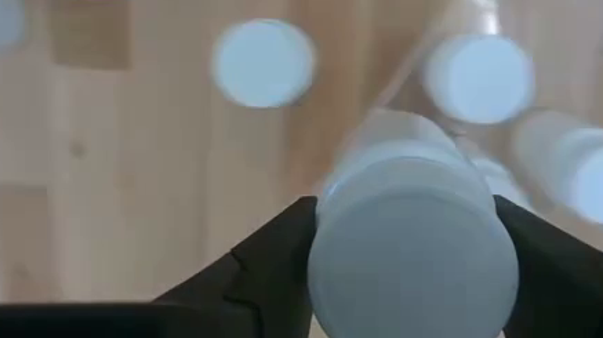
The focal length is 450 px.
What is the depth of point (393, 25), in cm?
24.7
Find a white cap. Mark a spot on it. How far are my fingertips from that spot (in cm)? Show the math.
Where the fingertips would meet: at (402, 213), depth: about 10.9 cm
White cap: at (262, 60), depth: about 18.3 cm
Ahead = object depth - fingertip depth = 18.3 - 10.9 = 7.4 cm
Right of the fingertips: about -5.0 cm
Down from the fingertips: about -5.0 cm
Total distance = sqrt(ahead^2 + right^2 + down^2) = sqrt(7.4^2 + (-5.0)^2 + (-5.0)^2) = 10.2 cm
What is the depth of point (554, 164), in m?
0.202
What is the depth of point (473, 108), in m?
0.181
